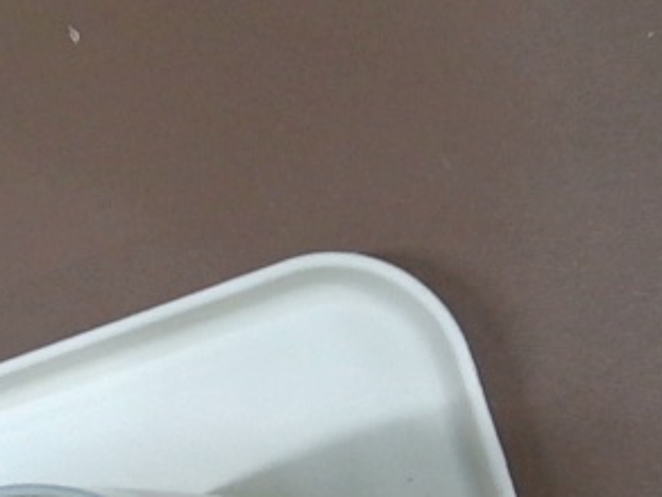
Input: Report the point-to-point distance between the spot at pixel (x=150, y=302) and the spot at pixel (x=230, y=35).
Options: 7.1 cm | 5.1 cm
Output: 7.1 cm
Input: How far is it from the spot at pixel (x=107, y=264) over to the spot at pixel (x=375, y=448)?
Options: 0.9 cm | 8.5 cm | 4.0 cm | 1.9 cm
Output: 8.5 cm
Input: how far away is the spot at pixel (x=143, y=259) from the camera in this shot
Options: 22.7 cm | 39.1 cm | 7.6 cm | 13.1 cm
Output: 22.7 cm
Input: Is the gap between the camera and the spot at pixel (x=107, y=264) smaller than 40 cm?
Options: Yes | No
Output: Yes
